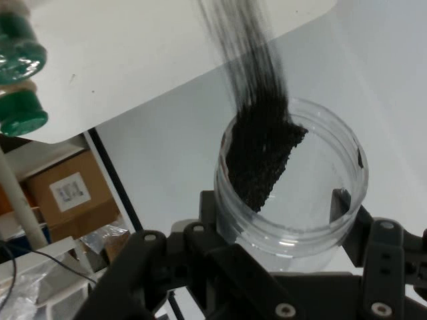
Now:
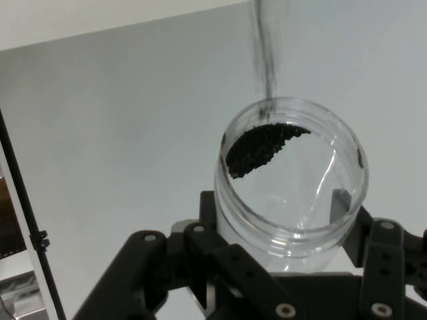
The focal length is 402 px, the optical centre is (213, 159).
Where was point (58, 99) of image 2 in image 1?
[162, 154]
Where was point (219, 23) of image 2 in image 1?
[297, 47]
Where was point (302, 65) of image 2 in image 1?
[397, 66]
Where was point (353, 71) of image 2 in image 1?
out of view
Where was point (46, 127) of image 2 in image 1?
[156, 181]
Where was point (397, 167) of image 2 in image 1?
out of view
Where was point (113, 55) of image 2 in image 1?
[203, 104]
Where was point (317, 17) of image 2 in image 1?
[401, 14]
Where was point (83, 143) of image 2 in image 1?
[191, 191]
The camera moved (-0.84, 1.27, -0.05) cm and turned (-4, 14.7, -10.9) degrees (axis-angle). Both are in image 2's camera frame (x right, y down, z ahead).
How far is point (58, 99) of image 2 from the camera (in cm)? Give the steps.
In image 1: (162, 154)
Lens distortion: small
Corrected for the turn = (162, 154) rotated by (4, -14.7, 10.9) degrees = (56, 104)
Parallax in y = 104 - 99 = 5 px, too small to triangulate
Depth by eye ≈ 107.1 cm
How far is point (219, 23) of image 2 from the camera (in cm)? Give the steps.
In image 1: (297, 47)
Lens distortion: small
Corrected for the turn = (297, 47) rotated by (4, -14.7, 10.9) degrees = (216, 28)
Parallax in y = 28 - 23 = 5 px, too small to triangulate
Depth by eye ≈ 108.1 cm
